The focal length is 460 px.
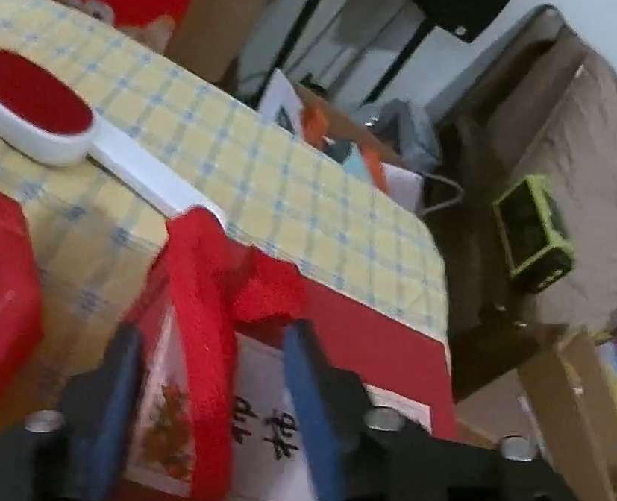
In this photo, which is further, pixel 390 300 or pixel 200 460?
pixel 390 300

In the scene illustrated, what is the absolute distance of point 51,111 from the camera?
230mm

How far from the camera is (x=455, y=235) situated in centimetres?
72.0

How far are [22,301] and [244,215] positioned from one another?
0.181 m

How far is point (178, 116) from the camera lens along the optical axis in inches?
13.27

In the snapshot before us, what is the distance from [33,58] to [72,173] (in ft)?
0.401

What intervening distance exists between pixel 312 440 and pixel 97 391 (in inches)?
1.71

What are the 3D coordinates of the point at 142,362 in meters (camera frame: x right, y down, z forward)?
(-0.037, 0.026, 0.099)

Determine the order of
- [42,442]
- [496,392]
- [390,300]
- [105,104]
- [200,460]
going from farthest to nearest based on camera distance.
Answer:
[496,392], [390,300], [105,104], [200,460], [42,442]

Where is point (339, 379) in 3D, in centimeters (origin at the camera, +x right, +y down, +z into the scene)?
(0.7, 2.7, 9.5)

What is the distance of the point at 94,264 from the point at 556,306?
959 millimetres

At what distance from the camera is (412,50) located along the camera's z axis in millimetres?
921

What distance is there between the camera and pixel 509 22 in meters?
0.957

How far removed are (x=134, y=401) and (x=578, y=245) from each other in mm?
997

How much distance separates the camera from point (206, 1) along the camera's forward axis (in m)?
0.629

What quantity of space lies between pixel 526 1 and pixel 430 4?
0.334m

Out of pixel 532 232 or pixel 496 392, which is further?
pixel 496 392

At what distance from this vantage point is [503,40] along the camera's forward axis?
98.6cm

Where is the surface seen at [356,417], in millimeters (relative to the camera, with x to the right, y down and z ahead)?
(10, 31, 83)

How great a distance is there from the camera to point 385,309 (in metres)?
0.346

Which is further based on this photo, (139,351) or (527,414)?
(527,414)

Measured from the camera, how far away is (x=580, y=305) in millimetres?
919

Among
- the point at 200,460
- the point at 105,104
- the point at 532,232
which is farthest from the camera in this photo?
the point at 532,232
